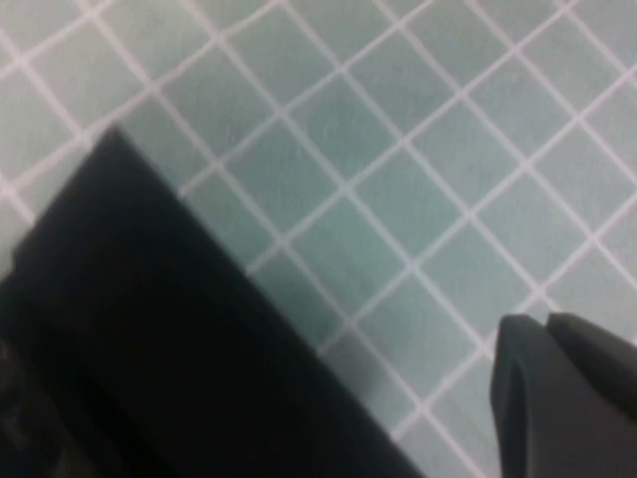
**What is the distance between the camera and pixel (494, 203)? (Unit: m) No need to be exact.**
0.30

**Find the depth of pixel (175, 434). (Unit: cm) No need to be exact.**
22

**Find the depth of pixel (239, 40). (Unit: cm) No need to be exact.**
30

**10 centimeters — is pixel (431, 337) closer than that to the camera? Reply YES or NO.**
NO

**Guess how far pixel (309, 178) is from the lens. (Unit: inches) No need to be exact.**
11

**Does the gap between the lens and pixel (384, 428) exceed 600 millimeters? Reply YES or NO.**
NO

